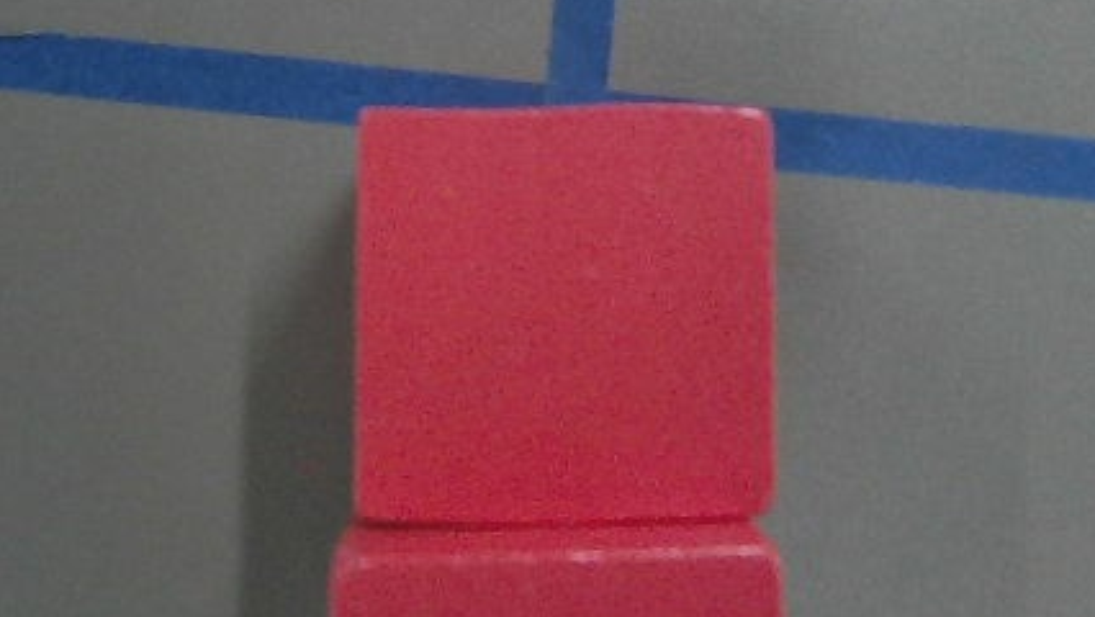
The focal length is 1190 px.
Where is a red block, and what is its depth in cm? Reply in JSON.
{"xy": [566, 263], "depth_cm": 14.3}
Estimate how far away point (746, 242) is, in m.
0.143
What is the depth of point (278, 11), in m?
0.193
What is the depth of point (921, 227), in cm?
19.0
